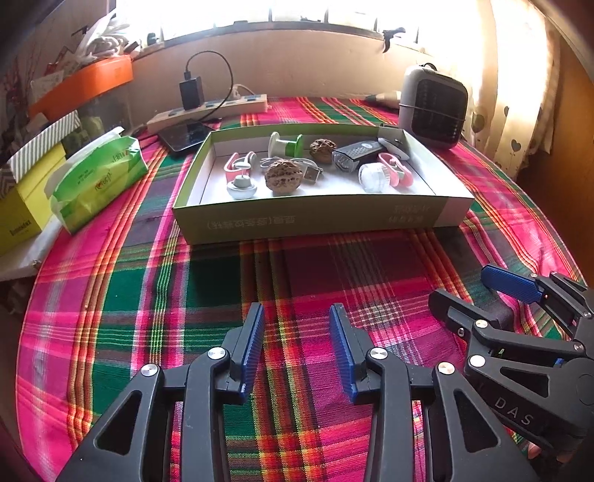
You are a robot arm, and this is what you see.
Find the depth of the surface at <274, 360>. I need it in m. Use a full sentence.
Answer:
The distance from the camera to the surface at <274, 360> is 0.111 m.
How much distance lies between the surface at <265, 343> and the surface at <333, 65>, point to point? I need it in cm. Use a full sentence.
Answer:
The straight-line distance between the surface at <265, 343> and the surface at <333, 65> is 63.7 cm.
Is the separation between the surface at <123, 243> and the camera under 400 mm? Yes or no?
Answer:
yes
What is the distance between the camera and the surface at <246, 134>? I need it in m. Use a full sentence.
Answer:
From the lens, the surface at <246, 134> is about 0.231 m away.
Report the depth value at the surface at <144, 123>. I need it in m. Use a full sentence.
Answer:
From the lens, the surface at <144, 123> is about 0.441 m away.
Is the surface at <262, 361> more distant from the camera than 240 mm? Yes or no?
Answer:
no
